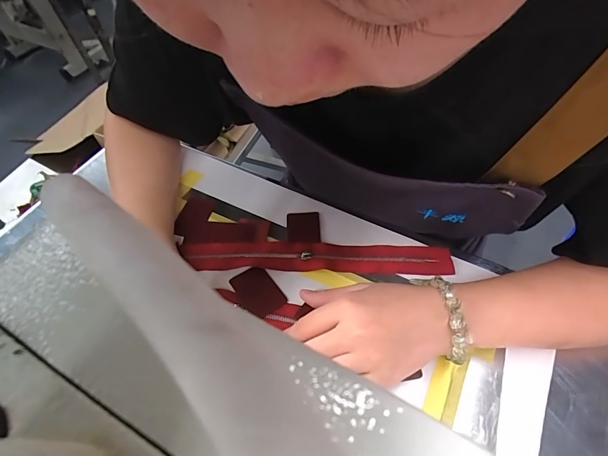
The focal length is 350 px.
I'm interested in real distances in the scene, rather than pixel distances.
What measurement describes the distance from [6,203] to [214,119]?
0.716 metres

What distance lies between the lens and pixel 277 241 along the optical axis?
1.210 feet

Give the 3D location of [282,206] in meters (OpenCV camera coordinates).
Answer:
(-0.025, -0.025, 0.397)

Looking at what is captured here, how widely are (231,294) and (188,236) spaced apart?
0.090m

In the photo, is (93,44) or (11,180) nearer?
(11,180)

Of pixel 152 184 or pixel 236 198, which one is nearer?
pixel 152 184

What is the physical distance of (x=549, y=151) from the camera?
0.209 m

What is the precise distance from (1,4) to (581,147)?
244.1 centimetres

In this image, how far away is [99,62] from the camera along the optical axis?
79.94 inches

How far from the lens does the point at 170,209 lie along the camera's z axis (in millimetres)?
375

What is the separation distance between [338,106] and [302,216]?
0.466 feet

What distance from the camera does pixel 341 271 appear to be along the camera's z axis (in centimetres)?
34.6

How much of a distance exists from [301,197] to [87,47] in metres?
2.234

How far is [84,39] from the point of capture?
1992 mm

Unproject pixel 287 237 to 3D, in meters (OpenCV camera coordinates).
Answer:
(-0.018, 0.010, 0.371)

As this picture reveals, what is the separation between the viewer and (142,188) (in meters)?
0.369

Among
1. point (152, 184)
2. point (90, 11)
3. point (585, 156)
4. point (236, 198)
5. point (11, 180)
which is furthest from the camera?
point (90, 11)

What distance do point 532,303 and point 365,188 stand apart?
0.518 feet

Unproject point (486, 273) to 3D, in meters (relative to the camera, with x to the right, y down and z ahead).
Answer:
(0.173, 0.043, 0.335)

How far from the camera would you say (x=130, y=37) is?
32.2cm

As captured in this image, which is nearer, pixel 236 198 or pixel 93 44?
pixel 236 198

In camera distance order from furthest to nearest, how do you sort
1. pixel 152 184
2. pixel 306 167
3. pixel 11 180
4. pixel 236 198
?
pixel 11 180 → pixel 236 198 → pixel 152 184 → pixel 306 167

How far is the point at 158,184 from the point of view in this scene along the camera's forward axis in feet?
1.234
